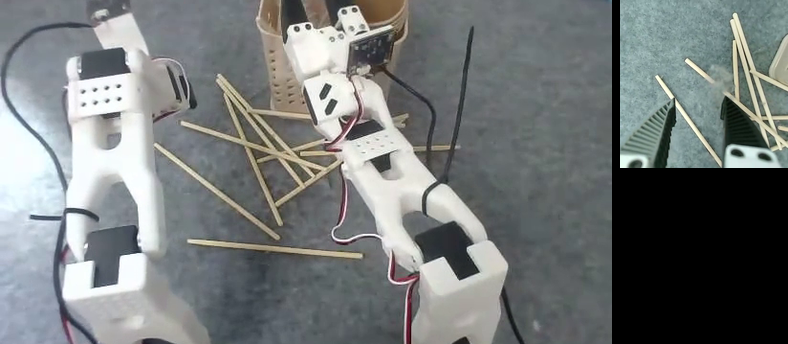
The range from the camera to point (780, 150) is 0.22 metres.
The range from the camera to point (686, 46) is 0.19 metres.
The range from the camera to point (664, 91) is 0.19 metres.
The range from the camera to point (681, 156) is 0.21 metres.
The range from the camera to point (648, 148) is 0.08 metres.
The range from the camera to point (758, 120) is 0.21 metres.
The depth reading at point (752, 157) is 0.07 metres.
